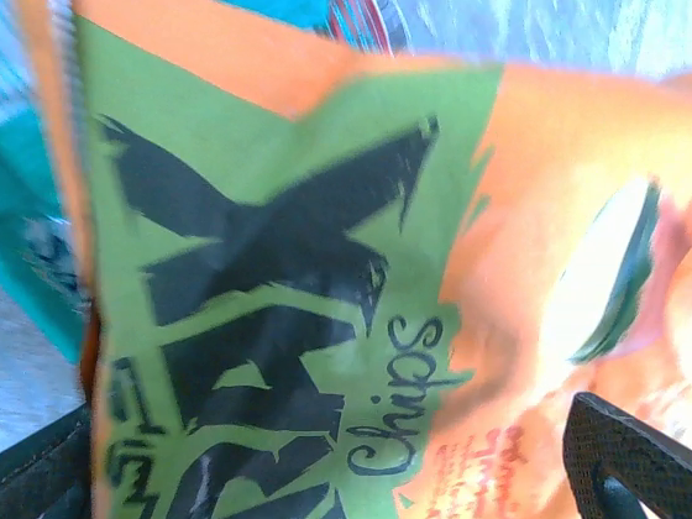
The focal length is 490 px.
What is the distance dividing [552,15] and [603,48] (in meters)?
0.06

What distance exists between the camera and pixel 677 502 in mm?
66

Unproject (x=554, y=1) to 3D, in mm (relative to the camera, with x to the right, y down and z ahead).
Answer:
(116, -144, 268)

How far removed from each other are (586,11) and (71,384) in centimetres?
32.7

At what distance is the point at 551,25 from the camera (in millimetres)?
267

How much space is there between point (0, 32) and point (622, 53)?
35.2cm

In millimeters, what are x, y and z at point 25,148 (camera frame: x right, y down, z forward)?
(-66, -23, 97)

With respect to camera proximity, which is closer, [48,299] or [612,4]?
[48,299]

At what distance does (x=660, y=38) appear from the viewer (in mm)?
358

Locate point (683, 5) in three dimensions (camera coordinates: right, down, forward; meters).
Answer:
(0.270, -0.202, 0.385)

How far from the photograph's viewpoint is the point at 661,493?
69mm

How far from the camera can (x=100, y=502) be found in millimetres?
86

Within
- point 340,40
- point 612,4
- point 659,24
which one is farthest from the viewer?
point 659,24

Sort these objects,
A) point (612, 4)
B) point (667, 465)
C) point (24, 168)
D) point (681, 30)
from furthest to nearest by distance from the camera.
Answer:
1. point (681, 30)
2. point (612, 4)
3. point (24, 168)
4. point (667, 465)

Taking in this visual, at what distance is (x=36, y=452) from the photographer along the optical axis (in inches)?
2.79

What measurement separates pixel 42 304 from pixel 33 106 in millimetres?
42

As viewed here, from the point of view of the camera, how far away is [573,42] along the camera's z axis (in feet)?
0.92

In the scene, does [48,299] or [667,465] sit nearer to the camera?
[667,465]

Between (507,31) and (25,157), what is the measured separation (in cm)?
22.5

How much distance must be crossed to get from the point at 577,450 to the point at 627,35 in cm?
33.1

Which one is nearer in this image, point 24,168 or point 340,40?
point 24,168

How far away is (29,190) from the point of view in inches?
3.90

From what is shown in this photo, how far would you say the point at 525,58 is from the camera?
0.25 meters
